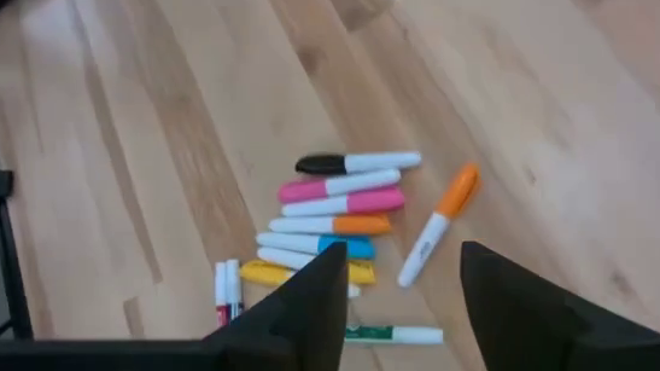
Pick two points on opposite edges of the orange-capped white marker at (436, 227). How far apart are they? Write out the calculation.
Physical size ~ 8.8 cm
Edges: (400, 285), (476, 167)
Size in the image = sqrt((476 - 400)**2 + (285 - 167)**2) = 140 px
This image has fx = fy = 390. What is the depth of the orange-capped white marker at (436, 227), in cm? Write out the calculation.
Distance from the camera = focal length * physical size / size in the image = 390 * 8.8 / 140 = 24.5 cm
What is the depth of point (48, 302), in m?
0.335
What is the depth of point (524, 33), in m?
0.255
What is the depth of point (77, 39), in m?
0.385
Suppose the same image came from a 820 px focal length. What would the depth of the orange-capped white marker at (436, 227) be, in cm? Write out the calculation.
Distance from the camera = focal length * physical size / size in the image = 820 * 8.8 / 140 = 51.5 cm
